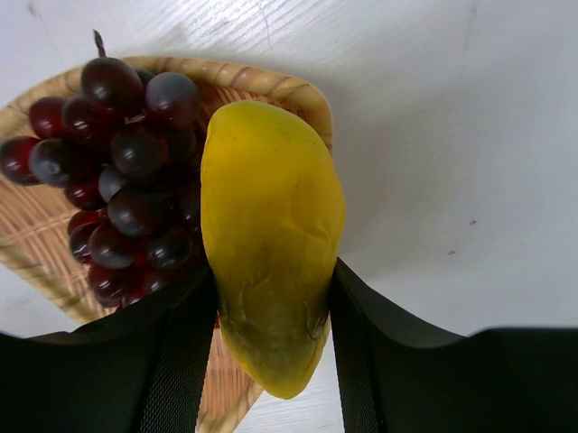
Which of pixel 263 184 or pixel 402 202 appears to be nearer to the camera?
pixel 263 184

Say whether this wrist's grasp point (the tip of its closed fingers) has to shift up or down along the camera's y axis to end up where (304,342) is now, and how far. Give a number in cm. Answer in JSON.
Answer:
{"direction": "down", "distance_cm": 2.6}

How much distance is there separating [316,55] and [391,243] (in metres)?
0.111

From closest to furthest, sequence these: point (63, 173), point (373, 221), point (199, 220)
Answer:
point (63, 173) → point (199, 220) → point (373, 221)

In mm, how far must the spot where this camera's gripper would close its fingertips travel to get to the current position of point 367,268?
89

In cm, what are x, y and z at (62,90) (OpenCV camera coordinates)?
(-9.8, -5.7, 15.1)

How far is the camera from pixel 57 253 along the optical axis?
0.735ft

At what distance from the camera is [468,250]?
7.95 inches

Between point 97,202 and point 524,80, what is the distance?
192mm

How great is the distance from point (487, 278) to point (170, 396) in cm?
19.3

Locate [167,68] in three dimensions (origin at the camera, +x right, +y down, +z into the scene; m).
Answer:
(-0.051, -0.064, 0.147)

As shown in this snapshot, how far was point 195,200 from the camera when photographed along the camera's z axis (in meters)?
0.149

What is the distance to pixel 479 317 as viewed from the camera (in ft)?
0.741

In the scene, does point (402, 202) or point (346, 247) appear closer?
point (402, 202)

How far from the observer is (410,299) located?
227 mm

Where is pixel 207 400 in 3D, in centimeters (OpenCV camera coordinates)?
(-5.4, 11.9, 23.3)

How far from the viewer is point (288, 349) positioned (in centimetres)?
12.3

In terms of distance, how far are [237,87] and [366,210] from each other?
0.323 feet

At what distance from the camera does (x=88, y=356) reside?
51mm

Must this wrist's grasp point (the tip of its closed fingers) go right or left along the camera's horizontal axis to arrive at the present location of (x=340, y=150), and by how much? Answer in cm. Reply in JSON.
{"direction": "right", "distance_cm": 3.2}

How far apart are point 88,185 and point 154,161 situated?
0.037 m

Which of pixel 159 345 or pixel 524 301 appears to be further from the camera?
pixel 524 301

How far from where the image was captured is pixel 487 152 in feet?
0.565

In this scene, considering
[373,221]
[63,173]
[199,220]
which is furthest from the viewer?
[373,221]

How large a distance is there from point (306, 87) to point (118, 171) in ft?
0.252

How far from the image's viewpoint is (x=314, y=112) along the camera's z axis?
0.134 metres

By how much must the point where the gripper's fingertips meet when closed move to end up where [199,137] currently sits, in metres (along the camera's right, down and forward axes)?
(-0.034, -0.054, 0.008)
